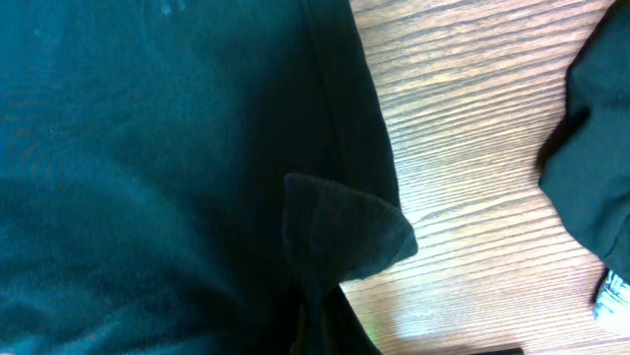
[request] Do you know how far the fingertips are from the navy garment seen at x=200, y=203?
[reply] 13.5 cm.
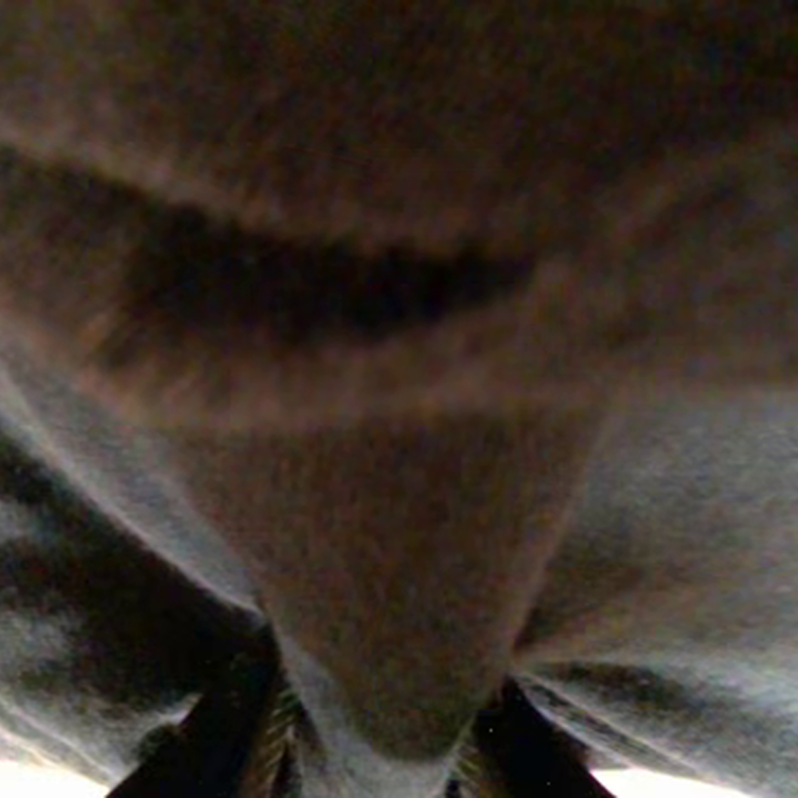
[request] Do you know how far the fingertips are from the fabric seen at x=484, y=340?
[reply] 5.2 cm.
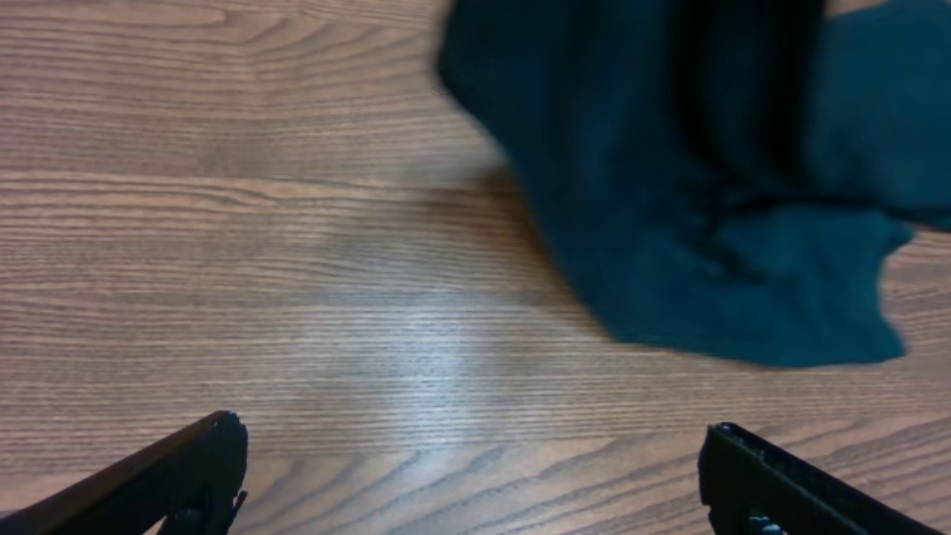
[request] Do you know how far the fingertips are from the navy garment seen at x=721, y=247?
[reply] 29.2 cm.
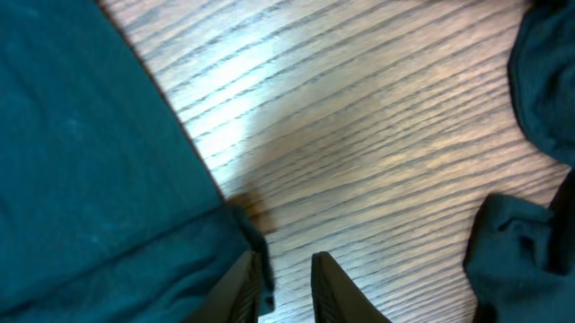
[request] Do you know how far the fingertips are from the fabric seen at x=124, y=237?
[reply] 11.8 cm.
